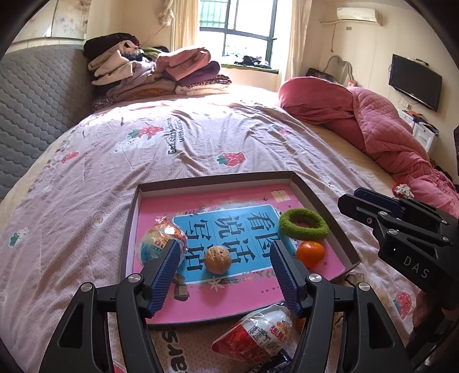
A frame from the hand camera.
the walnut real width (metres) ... 0.031
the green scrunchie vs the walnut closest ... walnut
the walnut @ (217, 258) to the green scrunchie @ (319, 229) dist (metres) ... 0.146
